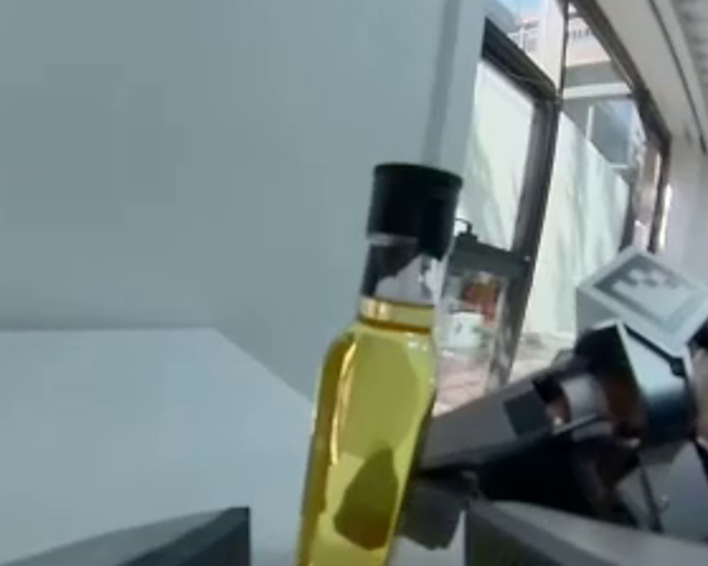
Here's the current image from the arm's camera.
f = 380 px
Prompt: how far away is the spot at pixel (102,478) from the camera in this shot
I need it in mm. No need to be exact. Spell it out.
Response: Two hundred fourteen millimetres.

Prompt: how far away is the bottle at (366,440) from the camera in this shot
I need it in mm. No need to be exact. Spell it out.
Response: One hundred thirty-six millimetres.

Prompt: how far away is the spot at pixel (686,455) from the camera in this shot
I need it in mm. No need to be exact. Spell it out.
Response: One hundred thirty-one millimetres.

Prompt: how far away is the spot at pixel (437,442) from the camera in this shot
I need it in mm. No need to be exact. Spell it out.
Response: One hundred seventy-five millimetres.

Prompt: how far away is the spot at pixel (620,209) from the camera in this shot
I need it in mm. No need to be exact. Spell it out.
Response: Two thousand five hundred two millimetres.

Prompt: how far away is the spot at pixel (305,161) from the camera in this shot
I need it in mm. No need to be exact. Spell it out.
Response: Six hundred seventy-six millimetres.

